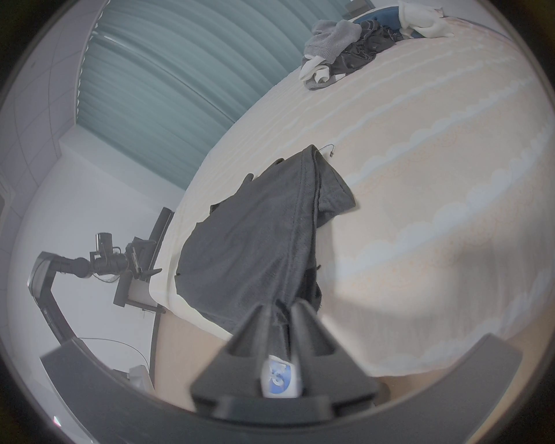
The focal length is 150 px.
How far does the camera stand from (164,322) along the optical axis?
163.8 centimetres

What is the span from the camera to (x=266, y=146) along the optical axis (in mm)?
314

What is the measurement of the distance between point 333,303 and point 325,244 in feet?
0.153

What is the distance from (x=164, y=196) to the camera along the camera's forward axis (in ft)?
7.001

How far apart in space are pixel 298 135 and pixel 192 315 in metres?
0.388

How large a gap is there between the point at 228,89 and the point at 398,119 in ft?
5.696

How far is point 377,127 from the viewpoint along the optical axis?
0.130 m

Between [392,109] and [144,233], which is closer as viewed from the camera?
[392,109]

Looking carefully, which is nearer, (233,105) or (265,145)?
(265,145)

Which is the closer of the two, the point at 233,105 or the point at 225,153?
the point at 225,153

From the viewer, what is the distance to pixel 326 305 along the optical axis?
9.8 centimetres

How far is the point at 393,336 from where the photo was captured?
61 mm

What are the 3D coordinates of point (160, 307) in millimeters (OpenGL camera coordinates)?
(-1728, -1266, -1681)

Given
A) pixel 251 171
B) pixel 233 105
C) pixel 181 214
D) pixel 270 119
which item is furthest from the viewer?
pixel 233 105

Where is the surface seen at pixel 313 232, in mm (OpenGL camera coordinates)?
(28, -8, -114)

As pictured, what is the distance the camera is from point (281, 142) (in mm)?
272

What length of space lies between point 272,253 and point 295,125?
26.6 cm

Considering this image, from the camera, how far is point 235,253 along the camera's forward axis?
16.5cm

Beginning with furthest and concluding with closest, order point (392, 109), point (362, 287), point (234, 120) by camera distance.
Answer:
point (234, 120) → point (392, 109) → point (362, 287)

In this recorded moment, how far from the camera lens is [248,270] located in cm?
13.6

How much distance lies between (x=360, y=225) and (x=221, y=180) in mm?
440

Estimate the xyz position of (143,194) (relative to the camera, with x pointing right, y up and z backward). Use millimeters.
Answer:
(-2109, 441, -1855)

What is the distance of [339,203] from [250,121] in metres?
0.741
